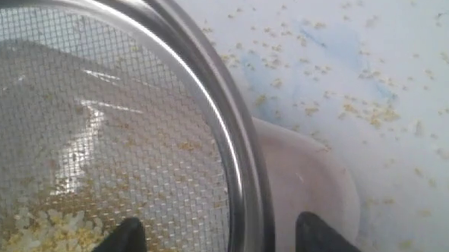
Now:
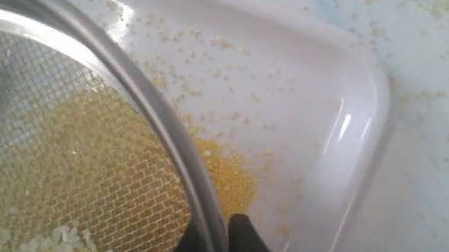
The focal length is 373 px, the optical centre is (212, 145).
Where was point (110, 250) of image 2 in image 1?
out of view
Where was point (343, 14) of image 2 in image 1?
[287, 124]
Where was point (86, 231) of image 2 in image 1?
out of view
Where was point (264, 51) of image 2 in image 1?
[213, 161]
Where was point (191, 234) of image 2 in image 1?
on the gripper
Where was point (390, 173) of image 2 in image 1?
out of view
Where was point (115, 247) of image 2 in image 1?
out of view
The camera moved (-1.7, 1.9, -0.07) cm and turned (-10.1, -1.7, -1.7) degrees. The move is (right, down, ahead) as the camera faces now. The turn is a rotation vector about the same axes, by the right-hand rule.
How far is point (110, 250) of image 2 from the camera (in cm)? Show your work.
In image 1: out of view, so can't triangulate
Depth ≈ 14.9 cm
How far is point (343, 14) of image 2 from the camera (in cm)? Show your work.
In image 1: (287, 124)
Lens distortion: small
Without the rotation = (287, 124) rotated by (10.1, 1.7, 1.7) degrees = (302, 59)
Shift in y = 59 - 14 = 45 px
Pixels from centre = 59 - 145 = -86 px
Depth = (focal length * move down - pixels from centre * move ahead) / shift = (373 * 1.9 - (-86) * (-0.07)) / 45 = (708.7 - 6.02) / 45 = 702.68 / 45 = 15.6 cm
